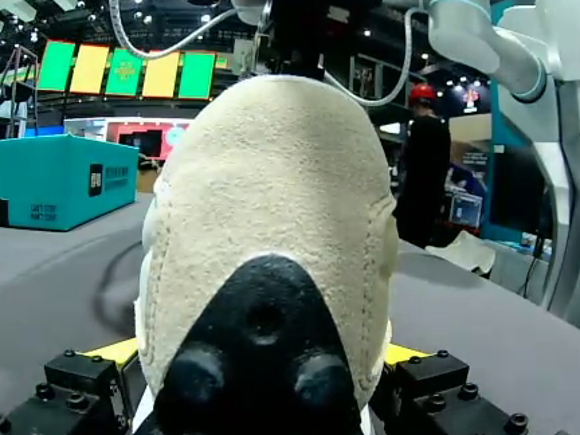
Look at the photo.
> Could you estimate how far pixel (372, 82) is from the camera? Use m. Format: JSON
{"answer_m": 2.48}
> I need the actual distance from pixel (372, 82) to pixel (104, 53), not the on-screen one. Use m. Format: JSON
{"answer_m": 5.22}
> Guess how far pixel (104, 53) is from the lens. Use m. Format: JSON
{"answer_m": 4.14}
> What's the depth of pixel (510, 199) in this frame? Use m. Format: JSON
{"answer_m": 0.95}
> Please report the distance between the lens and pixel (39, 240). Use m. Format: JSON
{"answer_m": 0.26}
